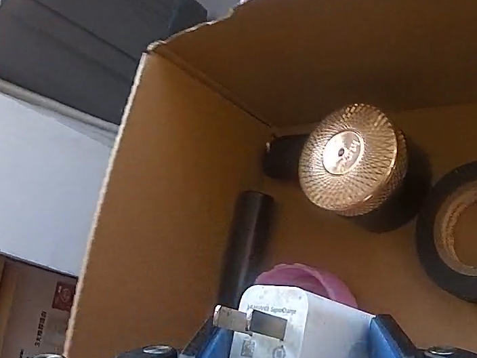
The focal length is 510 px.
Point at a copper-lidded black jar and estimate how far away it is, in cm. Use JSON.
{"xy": [351, 169], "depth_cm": 23.9}
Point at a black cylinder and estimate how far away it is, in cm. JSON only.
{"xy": [246, 240], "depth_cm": 30.3}
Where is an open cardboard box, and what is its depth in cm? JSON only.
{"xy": [440, 30], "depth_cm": 20.3}
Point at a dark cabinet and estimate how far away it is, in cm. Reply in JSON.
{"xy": [80, 30], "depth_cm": 101.3}
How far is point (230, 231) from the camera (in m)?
0.31
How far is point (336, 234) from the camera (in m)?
0.29
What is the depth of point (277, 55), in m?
0.25
